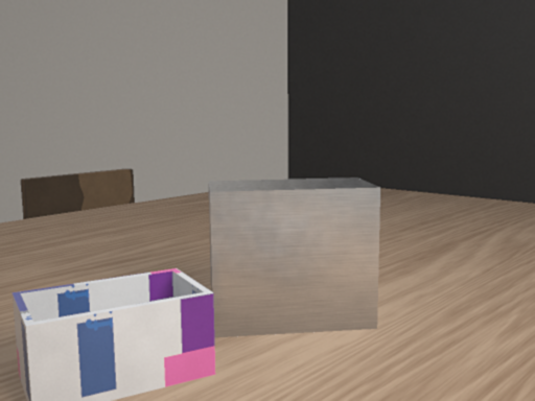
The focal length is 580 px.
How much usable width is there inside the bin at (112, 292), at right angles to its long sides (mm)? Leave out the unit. 58
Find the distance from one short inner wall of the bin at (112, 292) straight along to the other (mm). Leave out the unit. 103
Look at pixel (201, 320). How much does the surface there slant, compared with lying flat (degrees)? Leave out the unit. 90
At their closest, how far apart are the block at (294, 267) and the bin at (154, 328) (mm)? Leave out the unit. 24
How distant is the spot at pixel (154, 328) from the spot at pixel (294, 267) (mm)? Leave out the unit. 127
